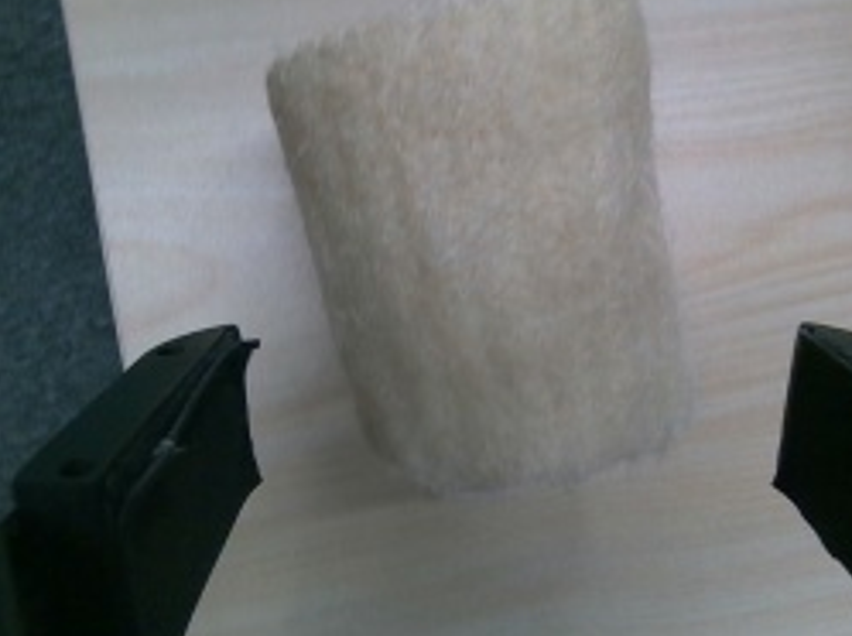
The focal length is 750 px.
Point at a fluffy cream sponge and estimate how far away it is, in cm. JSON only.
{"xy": [463, 111], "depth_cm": 10.5}
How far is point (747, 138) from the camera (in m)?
0.179
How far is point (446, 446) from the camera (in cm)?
11.3
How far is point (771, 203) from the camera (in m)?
0.181
